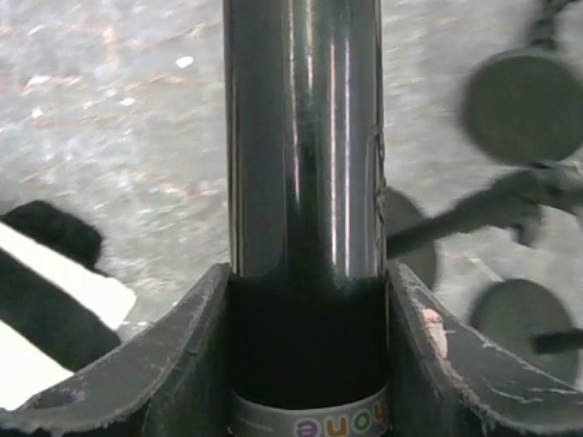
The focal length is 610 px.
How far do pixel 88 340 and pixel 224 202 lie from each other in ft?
0.449

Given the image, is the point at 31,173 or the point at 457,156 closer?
the point at 31,173

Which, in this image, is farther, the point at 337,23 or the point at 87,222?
the point at 87,222

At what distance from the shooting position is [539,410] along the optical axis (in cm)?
6.5

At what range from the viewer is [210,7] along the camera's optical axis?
479mm

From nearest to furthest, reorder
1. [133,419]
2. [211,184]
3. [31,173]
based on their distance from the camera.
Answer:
[133,419]
[31,173]
[211,184]

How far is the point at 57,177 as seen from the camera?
0.401m

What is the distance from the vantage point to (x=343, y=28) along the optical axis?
11.7 centimetres

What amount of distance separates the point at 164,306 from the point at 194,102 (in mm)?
150

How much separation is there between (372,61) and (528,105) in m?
0.409

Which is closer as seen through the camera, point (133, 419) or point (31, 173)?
point (133, 419)

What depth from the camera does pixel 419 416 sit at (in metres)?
0.091

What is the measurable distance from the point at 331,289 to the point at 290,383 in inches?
0.78

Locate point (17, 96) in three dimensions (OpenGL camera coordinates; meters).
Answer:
(-0.179, 0.080, -0.405)

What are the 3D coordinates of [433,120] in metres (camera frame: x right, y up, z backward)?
(0.126, 0.086, -0.533)

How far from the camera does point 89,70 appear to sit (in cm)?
42.8

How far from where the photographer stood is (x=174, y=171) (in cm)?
43.2

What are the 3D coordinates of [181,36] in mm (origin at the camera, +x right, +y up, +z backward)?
(-82, 138, -462)

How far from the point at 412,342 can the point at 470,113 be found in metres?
0.453

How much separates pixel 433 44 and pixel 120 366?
52.9 centimetres

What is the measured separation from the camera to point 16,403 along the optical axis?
0.330m

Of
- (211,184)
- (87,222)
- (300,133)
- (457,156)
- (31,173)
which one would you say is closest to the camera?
(300,133)

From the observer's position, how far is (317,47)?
4.53 inches
